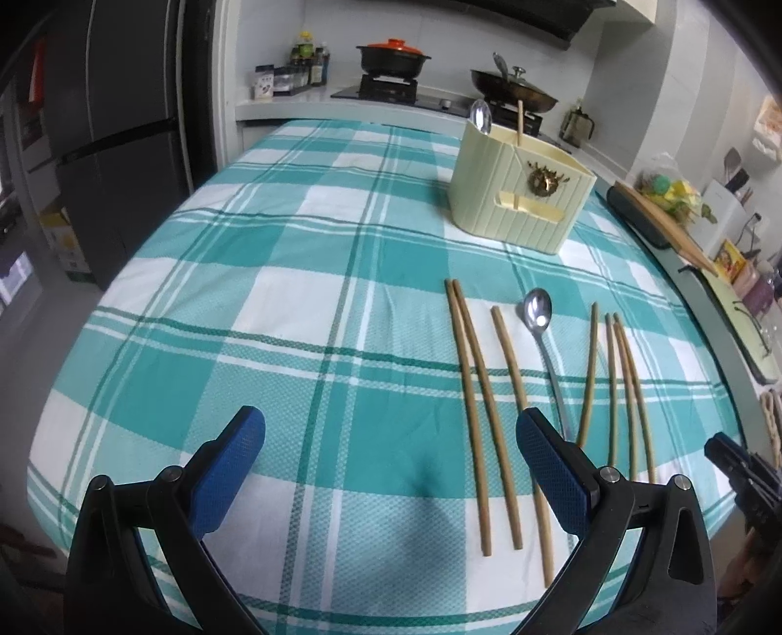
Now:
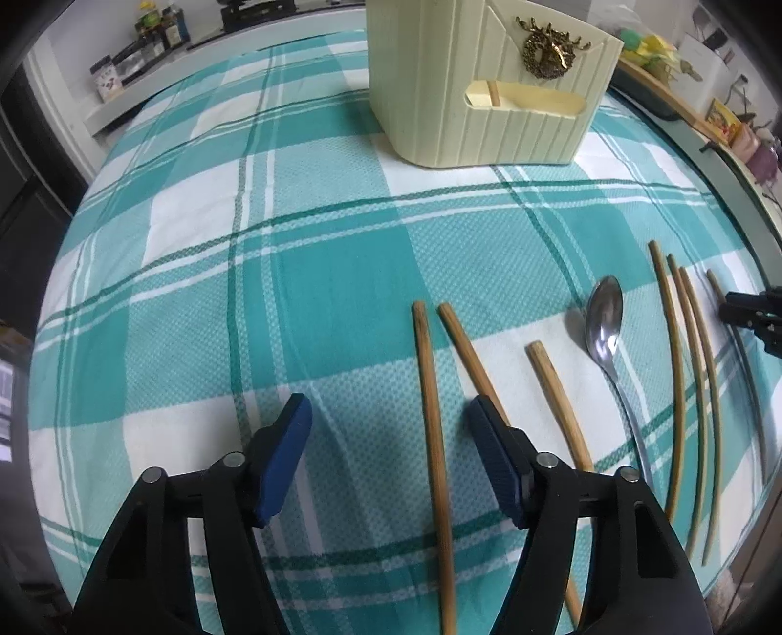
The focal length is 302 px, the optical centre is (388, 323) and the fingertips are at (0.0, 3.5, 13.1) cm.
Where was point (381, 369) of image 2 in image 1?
[420, 292]
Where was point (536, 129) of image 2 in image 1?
[531, 225]
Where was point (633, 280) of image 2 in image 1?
[569, 312]
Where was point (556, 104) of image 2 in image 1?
[545, 213]
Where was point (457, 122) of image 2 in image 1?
[487, 211]
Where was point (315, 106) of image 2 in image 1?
[416, 182]
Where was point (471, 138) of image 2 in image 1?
[493, 222]
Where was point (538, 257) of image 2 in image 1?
[510, 282]
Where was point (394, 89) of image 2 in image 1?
[462, 188]
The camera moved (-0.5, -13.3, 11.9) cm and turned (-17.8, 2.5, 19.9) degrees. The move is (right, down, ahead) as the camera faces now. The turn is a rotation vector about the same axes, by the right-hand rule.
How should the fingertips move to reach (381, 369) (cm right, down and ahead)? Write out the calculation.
In image 1: (420, 292)
Lens distortion: small
Corrected for the turn = (420, 292) rotated by (17.8, -2.5, -19.9) degrees = (378, 185)
Shift in y = 185 - 369 = -184 px
Pixels from centre = 185 - 323 = -138 px
Depth = (focal length * move down - pixels from centre * move ahead) / shift = (302 * (-13.3) - (-138) * 11.9) / (-184) = (-4016.6 - (-1642.2)) / (-184) = -2374.4 / (-184) = 12.9 cm
Right of the camera = (x - centre x) * depth / focal length = (381 - 388) * 12.9 / 302 = -0.3 cm
Down from the camera = (y - centre y) * depth / focal length = (369 - 323) * 12.9 / 302 = 2.0 cm
Offset = (right, down, depth) - fingertips = (-0.3, 2.0, 12.9) - (0.0, 3.5, 13.1) = (-0.3, -1.5, -0.2) cm
Would the fingertips close on that exact spot? maybe
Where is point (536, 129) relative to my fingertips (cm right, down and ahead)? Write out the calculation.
In image 1: (531, 225)
Lens distortion: too large to triangulate
Estimated depth ≈ 15.4 cm
Right of the camera ≈ 9.9 cm
Down from the camera ≈ -13.1 cm
Offset = (right, down, depth) - fingertips = (9.9, -13.1, 15.4) - (0.0, 3.5, 13.1) = (9.9, -16.6, 2.3) cm
Would the fingertips close on that exact spot? no
